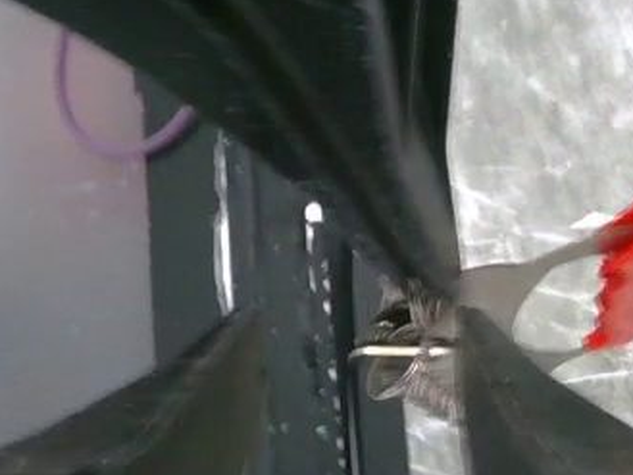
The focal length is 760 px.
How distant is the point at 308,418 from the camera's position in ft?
1.423

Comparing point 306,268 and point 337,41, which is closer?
point 337,41

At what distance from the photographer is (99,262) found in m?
0.504

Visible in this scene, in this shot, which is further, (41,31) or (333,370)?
(41,31)

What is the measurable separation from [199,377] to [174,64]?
0.044 m

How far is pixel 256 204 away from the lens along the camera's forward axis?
1.534 feet

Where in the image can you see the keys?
[628, 279]

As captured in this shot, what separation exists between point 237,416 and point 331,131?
4.9cm

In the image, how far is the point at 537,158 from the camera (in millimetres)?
409

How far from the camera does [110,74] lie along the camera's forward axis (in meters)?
0.524

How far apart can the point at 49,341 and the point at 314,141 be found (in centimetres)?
43.3

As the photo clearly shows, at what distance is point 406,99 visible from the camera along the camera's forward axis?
131 millimetres

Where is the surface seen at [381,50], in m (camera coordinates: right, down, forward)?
(0.009, -0.027, 0.107)

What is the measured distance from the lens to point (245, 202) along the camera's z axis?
47.0 centimetres

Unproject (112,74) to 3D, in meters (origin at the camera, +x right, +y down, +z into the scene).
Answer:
(-0.137, -0.111, 0.523)

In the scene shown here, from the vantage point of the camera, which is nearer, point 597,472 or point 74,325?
point 597,472

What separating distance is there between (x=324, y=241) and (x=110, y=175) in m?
0.159

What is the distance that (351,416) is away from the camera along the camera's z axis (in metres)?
0.427
